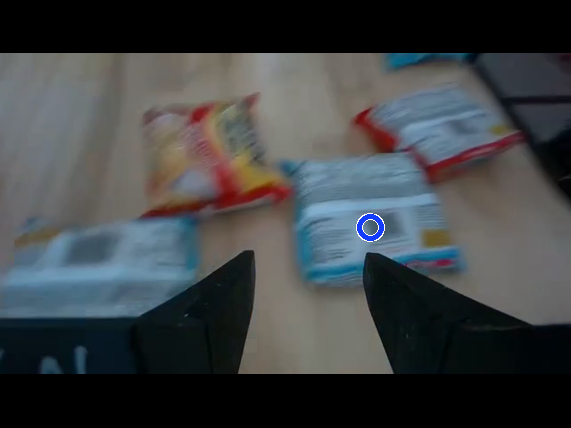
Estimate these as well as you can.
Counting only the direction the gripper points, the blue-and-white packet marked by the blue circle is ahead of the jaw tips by 4.3 inches.
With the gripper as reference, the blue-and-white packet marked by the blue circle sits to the right.
